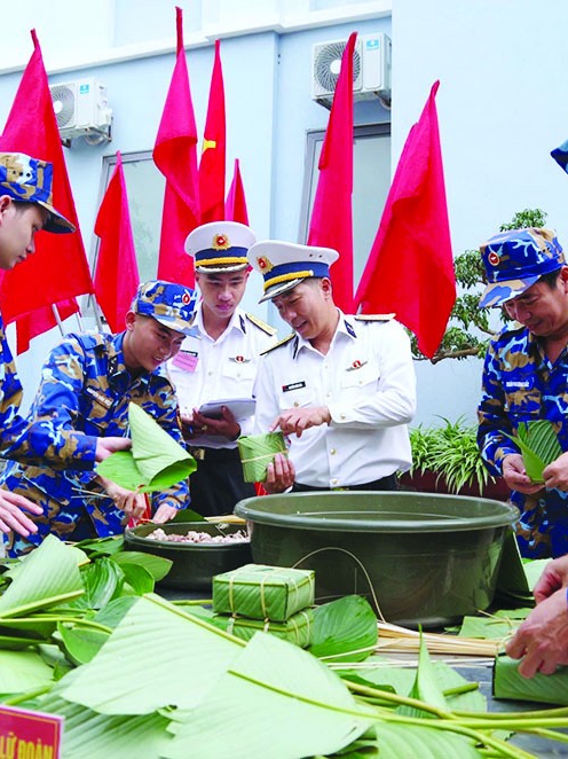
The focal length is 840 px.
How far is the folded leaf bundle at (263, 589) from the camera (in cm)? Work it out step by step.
Opposite edges: (211, 587), (314, 598)
Physical span ≈ 14.9 cm
Apparent span = √((314 − 211)² + (598 − 587)²) = 104 px
Depth = focal length × physical span / apparent span = 840 × 14.9 / 104 = 120.3 cm
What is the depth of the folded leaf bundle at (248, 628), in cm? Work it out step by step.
Opposite edges: (212, 622), (311, 622)
Physical span ≈ 14.1 cm
Apparent span = 311 − 212 = 99 px
Depth = focal length × physical span / apparent span = 840 × 14.1 / 99 = 119.6 cm
